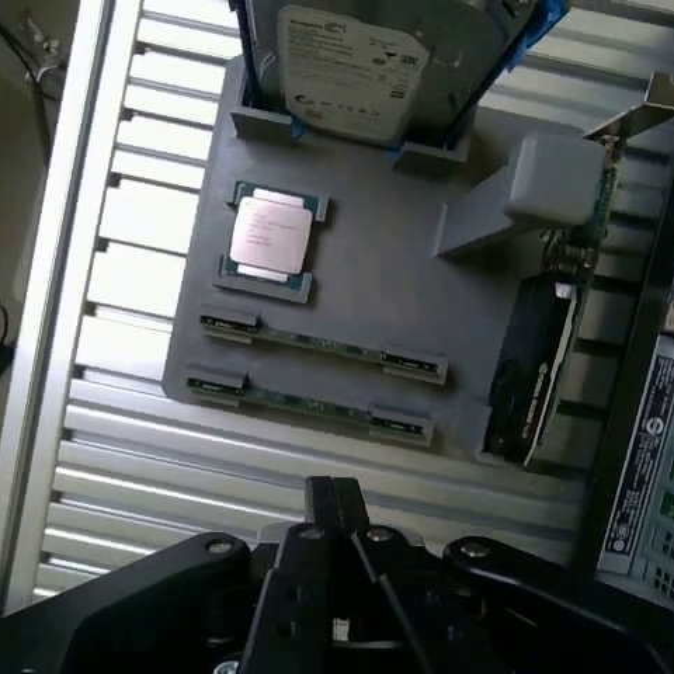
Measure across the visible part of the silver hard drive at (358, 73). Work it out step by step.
True size ≈ 10.7 cm
Endpoints: (256, 73), (492, 73)
Apparent size = 492 - 256 = 236 px
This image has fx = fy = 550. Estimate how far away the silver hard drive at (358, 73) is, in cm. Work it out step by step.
Depth = focal length × true size / apparent size = 550 × 10.7 / 236 = 24.9 cm
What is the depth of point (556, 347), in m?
0.255
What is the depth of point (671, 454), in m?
0.311
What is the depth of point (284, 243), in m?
0.314
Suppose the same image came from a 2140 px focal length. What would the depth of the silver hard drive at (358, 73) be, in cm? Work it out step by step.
Depth = focal length × true size / apparent size = 2140 × 10.7 / 236 = 97.0 cm
